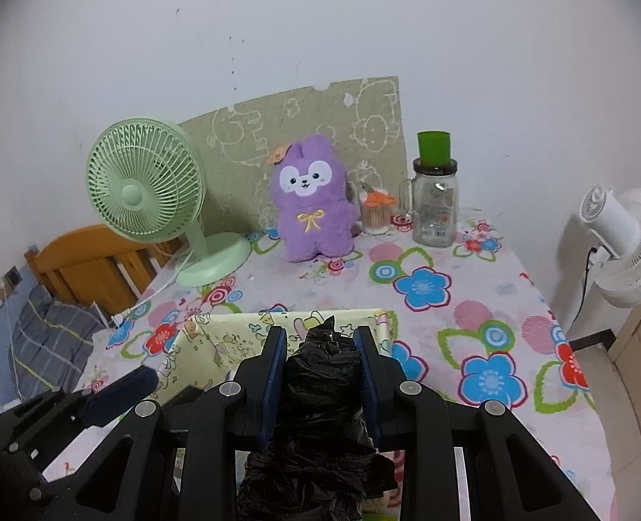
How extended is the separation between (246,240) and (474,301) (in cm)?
43.8

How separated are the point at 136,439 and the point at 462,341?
0.322 metres

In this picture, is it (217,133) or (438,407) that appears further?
(217,133)

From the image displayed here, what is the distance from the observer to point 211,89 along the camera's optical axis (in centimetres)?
45.0

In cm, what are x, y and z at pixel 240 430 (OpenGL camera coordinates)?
(-2.1, -4.6, -6.4)

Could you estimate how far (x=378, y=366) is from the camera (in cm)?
8.9

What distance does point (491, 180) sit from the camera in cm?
49.7

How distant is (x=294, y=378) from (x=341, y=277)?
1.112 ft

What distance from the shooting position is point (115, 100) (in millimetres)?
447

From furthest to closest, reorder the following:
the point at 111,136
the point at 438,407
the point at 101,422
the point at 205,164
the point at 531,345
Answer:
the point at 205,164, the point at 111,136, the point at 531,345, the point at 101,422, the point at 438,407

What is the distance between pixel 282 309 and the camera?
0.398 m

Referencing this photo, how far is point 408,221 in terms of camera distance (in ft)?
1.752

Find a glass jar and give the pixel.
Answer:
[436,206]

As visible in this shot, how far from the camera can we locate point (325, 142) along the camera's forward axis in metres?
0.478

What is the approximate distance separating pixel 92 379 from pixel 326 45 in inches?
27.44

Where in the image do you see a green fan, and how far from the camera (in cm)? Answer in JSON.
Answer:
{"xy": [147, 188], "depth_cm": 34.0}

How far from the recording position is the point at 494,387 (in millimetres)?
229

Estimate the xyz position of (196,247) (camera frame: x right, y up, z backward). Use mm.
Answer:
(-241, 25, -509)

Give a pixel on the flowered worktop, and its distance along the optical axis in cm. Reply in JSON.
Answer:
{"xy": [481, 298], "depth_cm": 33.3}

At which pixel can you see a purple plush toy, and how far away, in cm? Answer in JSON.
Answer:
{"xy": [314, 199], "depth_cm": 45.0}

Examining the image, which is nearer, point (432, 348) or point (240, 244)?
point (432, 348)

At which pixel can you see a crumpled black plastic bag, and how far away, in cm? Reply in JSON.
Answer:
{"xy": [321, 412], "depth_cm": 9.1}
